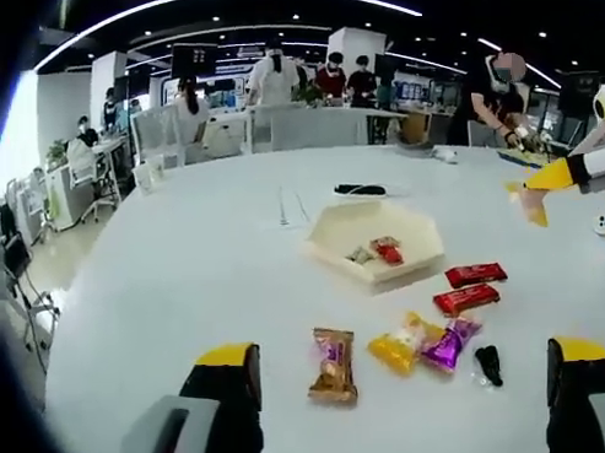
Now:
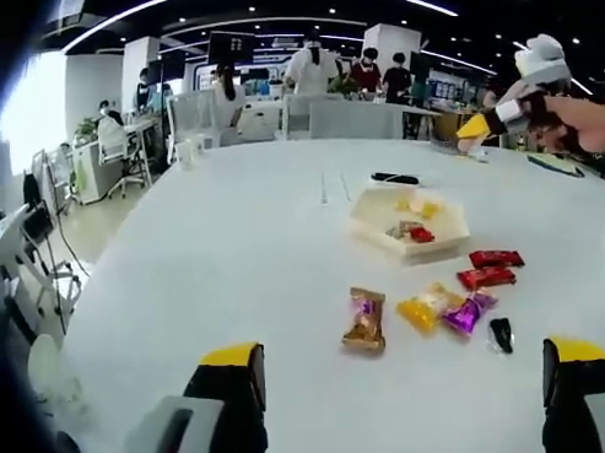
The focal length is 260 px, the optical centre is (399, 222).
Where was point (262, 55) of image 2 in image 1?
[227, 66]
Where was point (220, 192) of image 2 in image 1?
[178, 218]
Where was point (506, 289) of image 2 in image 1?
[489, 309]
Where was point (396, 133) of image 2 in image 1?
[361, 138]
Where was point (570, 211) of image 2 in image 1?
[548, 210]
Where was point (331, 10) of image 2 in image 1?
[295, 16]
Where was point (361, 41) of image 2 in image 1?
[325, 46]
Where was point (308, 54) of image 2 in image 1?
[270, 63]
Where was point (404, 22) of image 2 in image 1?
[368, 25]
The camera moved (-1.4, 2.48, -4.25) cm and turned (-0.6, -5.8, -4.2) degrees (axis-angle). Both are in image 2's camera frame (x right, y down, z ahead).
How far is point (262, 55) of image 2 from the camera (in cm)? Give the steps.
Match in image 1: (227, 66)
Lens distortion: too large to triangulate
Depth ≈ 466.4 cm
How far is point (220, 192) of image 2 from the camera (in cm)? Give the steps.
Match in image 1: (178, 218)
Lens distortion: too large to triangulate
Depth ≈ 49.3 cm
